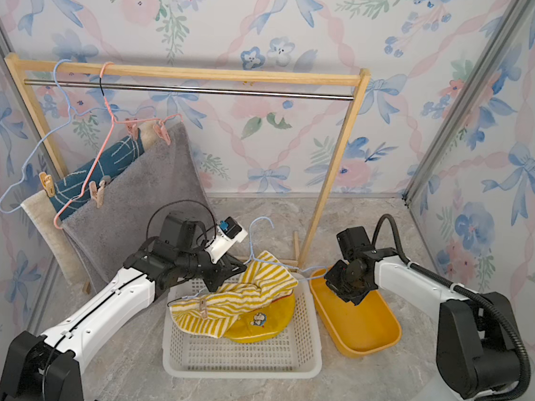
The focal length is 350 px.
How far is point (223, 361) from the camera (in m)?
0.867
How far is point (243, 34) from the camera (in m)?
0.871
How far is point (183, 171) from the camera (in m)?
0.933
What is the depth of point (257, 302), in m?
0.811
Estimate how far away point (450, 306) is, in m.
0.493
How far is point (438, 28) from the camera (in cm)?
85.1
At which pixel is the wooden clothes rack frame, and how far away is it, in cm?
(16, 64), 60.3 cm
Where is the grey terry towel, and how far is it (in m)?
(165, 180), 0.850 m
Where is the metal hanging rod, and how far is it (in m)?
(40, 82), 0.632 m
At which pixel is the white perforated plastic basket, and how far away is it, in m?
(295, 351), 0.875 m
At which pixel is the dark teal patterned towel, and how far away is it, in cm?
(70, 189), 73.1 cm
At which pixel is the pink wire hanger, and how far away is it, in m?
(83, 193), 0.655 m
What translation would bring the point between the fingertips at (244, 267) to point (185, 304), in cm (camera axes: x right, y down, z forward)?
-13.2, 8.6, 1.1
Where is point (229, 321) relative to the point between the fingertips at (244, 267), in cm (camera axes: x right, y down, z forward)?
-3.2, 14.0, 7.1
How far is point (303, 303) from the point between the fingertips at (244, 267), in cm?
20.9
